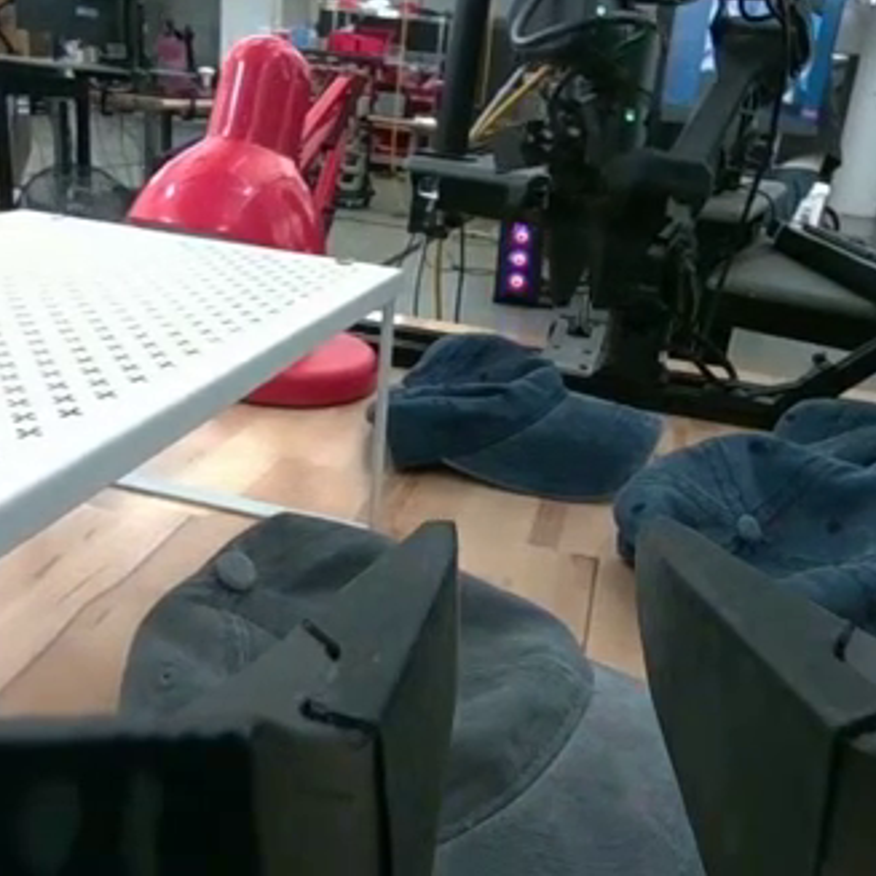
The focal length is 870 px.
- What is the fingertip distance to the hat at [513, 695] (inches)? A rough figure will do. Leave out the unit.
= 8
